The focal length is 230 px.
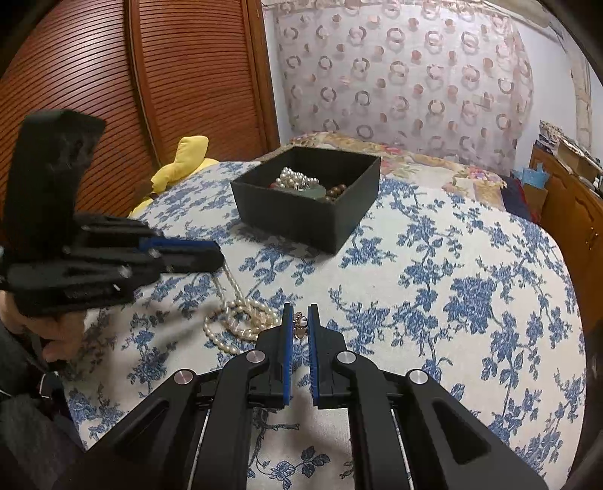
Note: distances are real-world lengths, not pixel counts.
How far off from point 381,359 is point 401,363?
0.015m

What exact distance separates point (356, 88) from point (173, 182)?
1.790 metres

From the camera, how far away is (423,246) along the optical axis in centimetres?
21.2

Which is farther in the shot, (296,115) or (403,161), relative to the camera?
(296,115)

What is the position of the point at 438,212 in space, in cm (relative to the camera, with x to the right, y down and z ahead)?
(17.3, -5.2, 25.1)

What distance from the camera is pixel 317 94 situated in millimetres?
1796

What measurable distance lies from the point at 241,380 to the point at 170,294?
7.03 inches

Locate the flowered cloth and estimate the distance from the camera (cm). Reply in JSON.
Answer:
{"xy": [452, 286], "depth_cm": 17.2}

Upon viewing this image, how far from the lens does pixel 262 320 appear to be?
16.8 centimetres

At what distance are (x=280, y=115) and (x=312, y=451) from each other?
2.463 metres

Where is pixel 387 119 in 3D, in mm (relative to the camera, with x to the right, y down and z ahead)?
(761, -1172, 1670)

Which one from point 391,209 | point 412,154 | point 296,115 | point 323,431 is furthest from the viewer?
point 296,115

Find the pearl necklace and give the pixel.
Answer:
[241, 320]

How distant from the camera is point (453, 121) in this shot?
1376mm

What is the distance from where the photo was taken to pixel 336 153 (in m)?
0.279

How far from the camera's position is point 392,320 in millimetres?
160

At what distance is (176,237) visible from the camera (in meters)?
0.278

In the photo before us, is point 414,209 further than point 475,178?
No

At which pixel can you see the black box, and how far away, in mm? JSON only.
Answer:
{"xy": [309, 222], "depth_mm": 209}

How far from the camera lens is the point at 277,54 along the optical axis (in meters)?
1.632
